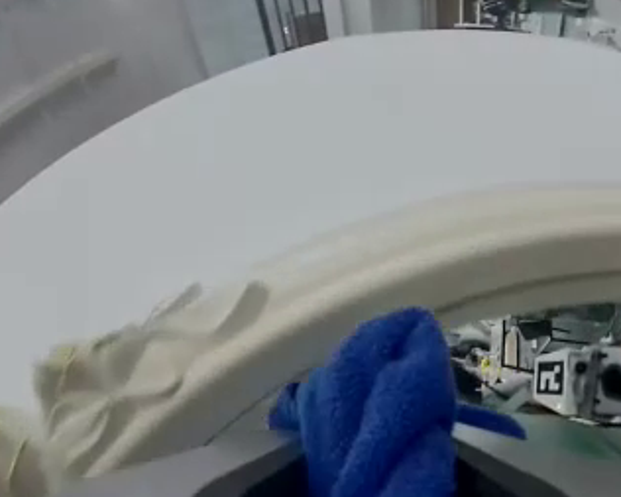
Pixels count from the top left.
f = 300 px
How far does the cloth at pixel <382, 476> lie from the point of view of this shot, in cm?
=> 4.8 cm
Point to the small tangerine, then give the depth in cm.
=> I can't see the small tangerine here.
